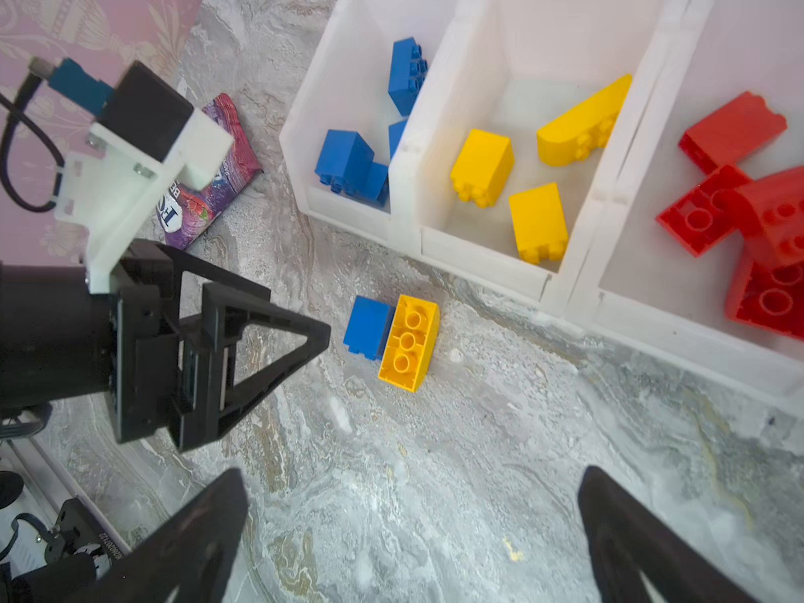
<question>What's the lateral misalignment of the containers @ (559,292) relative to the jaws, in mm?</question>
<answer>91 mm right.</answer>
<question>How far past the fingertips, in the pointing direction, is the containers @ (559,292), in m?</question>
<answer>Approximately 0.123 m.</answer>
